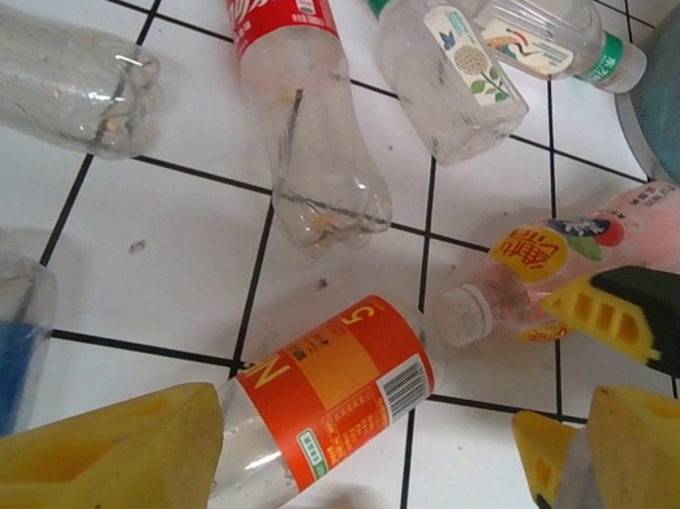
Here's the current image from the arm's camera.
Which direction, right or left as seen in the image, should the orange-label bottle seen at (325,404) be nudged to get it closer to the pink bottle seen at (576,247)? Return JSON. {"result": "right"}
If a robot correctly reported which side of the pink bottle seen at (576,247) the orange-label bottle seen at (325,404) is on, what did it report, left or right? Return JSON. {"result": "left"}
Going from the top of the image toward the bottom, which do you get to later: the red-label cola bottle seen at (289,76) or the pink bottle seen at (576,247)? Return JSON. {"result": "the pink bottle"}
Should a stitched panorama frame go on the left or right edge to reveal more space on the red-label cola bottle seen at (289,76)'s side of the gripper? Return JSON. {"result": "left"}
